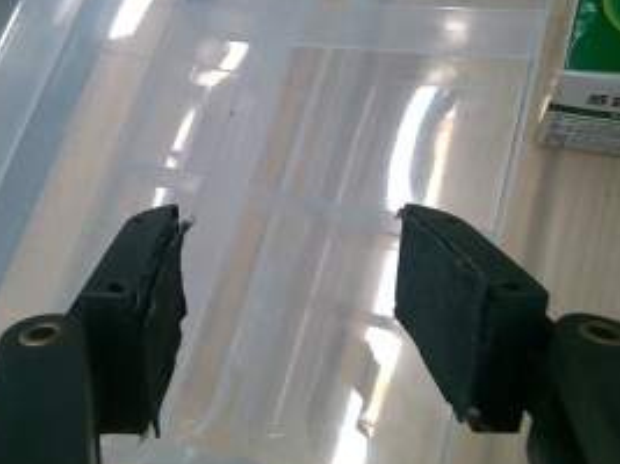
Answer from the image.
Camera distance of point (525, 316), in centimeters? 7.6 centimeters
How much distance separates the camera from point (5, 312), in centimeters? 38.0 centimeters
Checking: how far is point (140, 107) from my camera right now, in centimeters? 40.8 centimeters
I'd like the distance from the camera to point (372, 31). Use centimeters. 37.3 centimeters
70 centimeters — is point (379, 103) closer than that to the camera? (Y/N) Y
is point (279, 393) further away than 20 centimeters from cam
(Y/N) Y
